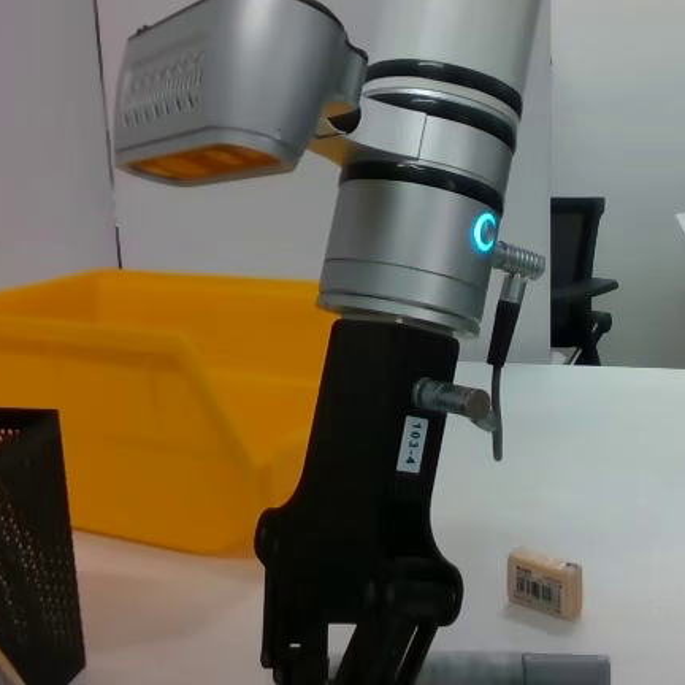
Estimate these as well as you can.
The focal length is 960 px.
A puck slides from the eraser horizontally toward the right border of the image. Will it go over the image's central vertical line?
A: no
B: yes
A

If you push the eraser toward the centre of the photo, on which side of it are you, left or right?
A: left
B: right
B

